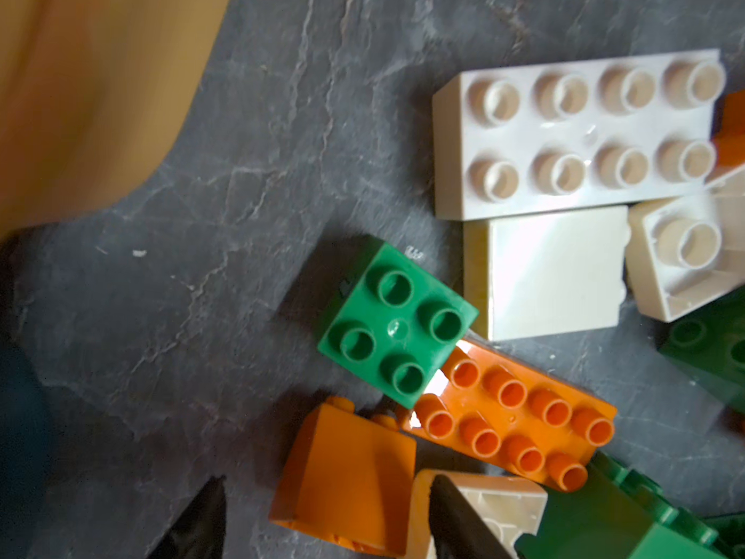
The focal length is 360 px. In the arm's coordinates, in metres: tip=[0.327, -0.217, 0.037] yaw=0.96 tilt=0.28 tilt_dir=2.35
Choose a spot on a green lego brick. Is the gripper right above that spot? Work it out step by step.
Green lego brick: pixel (393, 322)
Going straight down, the gripper lands at: (328, 495)
Error right in the picture ≈ 0.017 m
Error up in the picture ≈ 0.042 m
Picture right, in the arm's axes = (cos(yaw), sin(yaw)) = (cos(0.96), sin(0.96)) = (0.574, 0.819)
Picture up, in the arm's axes = (-sin(yaw), cos(yaw)) = (-0.819, 0.574)
Move = error right × picture right + error up × picture up = 0.017 × (0.574, 0.819) + 0.042 × (-0.819, 0.574) = (-0.025, 0.038) m
Target = tip + move = (0.327, -0.217) + (-0.025, 0.038) = (0.302, -0.179) m
Length of the move = √((-0.025)² + 0.038²) = 0.045 m
Lined up (within 0.02 m)? 0.045 ≥ 0.02, so no
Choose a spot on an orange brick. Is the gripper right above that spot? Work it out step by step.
Orange brick: pixel (497, 410)
Going straight down, the gripper lands at: (328, 495)
Error right in the picture ≈ 0.053 m
Error up in the picture ≈ 0.011 m
Picture right, in the arm's axes = (cos(yaw), sin(yaw)) = (cos(0.96), sin(0.96)) = (0.574, 0.819)
Picture up, in the arm's axes = (-sin(yaw), cos(yaw)) = (-0.819, 0.574)
Move = error right × picture right + error up × picture up = 0.053 × (0.574, 0.819) + 0.011 × (-0.819, 0.574) = (0.021, 0.050) m
Target = tip + move = (0.327, -0.217) + (0.021, 0.050) = (0.348, -0.167) m
Length of the move = √(0.021² + 0.050²) = 0.054 m
Lined up (within 0.02 m)? 0.054 ≥ 0.02, so no
